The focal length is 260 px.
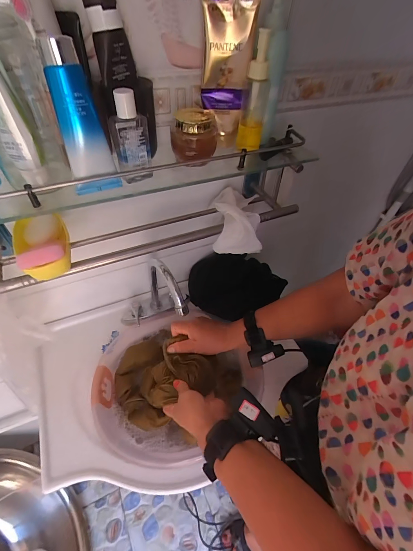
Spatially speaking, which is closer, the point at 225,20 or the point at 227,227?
the point at 225,20

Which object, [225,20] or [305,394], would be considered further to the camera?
[305,394]

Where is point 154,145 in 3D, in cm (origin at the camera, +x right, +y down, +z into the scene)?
(-8.5, -21.0, 42.6)

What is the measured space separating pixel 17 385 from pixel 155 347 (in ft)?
0.894

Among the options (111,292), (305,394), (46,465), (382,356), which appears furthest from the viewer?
(305,394)

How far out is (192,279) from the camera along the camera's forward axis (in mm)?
699

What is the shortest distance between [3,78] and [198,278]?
0.509 m

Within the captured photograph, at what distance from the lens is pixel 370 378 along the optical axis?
278 millimetres

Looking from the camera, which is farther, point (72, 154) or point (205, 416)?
point (205, 416)

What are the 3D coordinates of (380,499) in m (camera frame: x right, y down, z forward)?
(0.140, 0.180, 0.211)

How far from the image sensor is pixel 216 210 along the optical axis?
0.535 metres

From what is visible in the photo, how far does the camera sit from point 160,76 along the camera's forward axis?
396mm

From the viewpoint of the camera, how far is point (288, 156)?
1.521 ft

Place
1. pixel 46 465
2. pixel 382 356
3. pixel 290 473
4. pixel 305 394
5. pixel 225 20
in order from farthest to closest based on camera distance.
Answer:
pixel 305 394 > pixel 46 465 > pixel 225 20 > pixel 290 473 > pixel 382 356

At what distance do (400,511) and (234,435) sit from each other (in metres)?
0.186

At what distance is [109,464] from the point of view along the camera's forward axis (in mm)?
499

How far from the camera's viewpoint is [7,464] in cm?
87.9

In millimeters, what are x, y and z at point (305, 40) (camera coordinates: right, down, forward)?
(160, -377, 423)

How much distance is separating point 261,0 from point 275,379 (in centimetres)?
66.5

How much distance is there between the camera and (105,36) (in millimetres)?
311

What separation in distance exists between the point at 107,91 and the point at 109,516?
1.335m

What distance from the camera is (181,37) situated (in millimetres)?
370

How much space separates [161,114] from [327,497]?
60.1 centimetres
